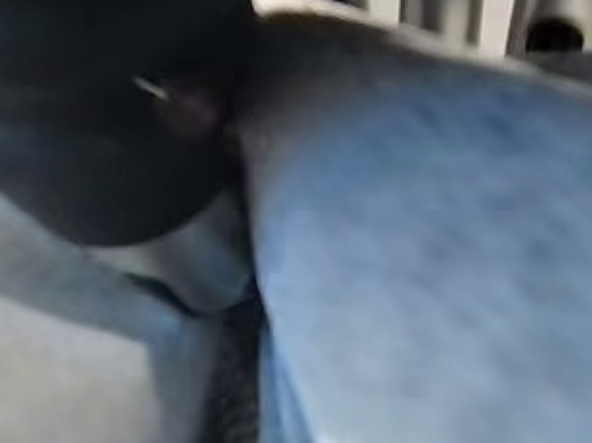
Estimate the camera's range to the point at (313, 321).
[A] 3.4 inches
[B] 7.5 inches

A

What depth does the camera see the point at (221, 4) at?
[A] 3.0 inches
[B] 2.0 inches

A

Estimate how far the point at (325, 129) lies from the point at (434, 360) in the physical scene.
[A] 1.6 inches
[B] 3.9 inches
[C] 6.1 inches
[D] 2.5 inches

A

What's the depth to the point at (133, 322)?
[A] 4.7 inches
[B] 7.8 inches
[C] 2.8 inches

A

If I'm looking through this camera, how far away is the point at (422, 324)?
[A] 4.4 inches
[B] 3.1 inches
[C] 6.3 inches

B

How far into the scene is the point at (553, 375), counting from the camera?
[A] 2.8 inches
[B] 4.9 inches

A

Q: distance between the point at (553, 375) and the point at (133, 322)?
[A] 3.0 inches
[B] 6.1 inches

A

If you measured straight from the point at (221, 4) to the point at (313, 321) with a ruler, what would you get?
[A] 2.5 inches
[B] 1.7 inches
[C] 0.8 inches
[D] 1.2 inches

B

